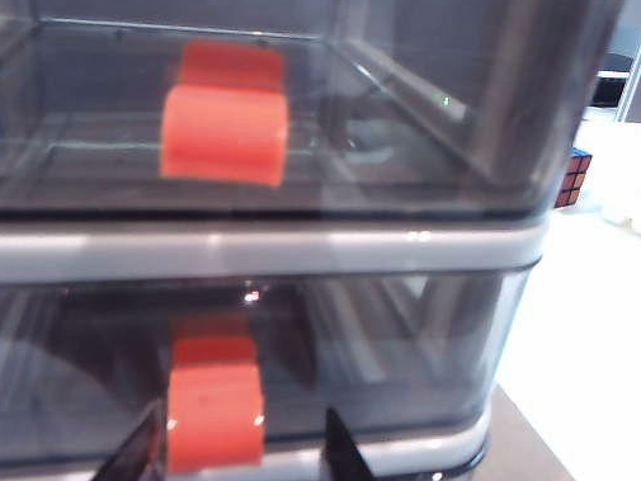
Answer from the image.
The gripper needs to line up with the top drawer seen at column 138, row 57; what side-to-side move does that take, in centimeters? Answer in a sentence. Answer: To line the gripper up with the top drawer seen at column 138, row 57, it needs to move 1.5 cm left.
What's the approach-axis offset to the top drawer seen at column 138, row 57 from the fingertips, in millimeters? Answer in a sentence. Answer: Counting only the direction the gripper points, the top drawer seen at column 138, row 57 is ahead of the jaw tips by 20 mm.
